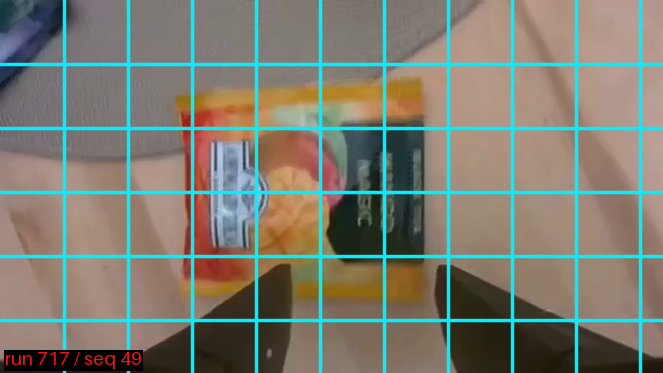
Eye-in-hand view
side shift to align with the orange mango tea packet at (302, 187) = left by 20 mm
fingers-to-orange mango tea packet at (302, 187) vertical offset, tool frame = up by 23 mm
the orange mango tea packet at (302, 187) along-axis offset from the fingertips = 16 mm
